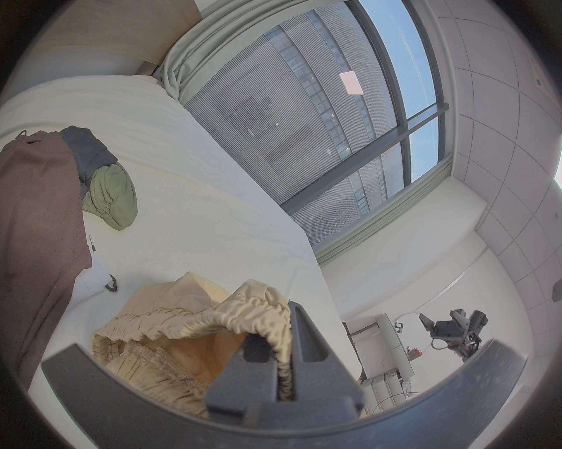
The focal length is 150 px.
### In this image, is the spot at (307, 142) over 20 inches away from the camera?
Yes

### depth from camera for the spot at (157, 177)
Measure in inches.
12.9 inches

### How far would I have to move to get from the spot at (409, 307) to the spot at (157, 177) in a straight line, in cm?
298.0 centimetres

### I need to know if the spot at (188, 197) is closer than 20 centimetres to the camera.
No

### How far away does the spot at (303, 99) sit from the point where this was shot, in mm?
981 millimetres

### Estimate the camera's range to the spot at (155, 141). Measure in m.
0.375 metres

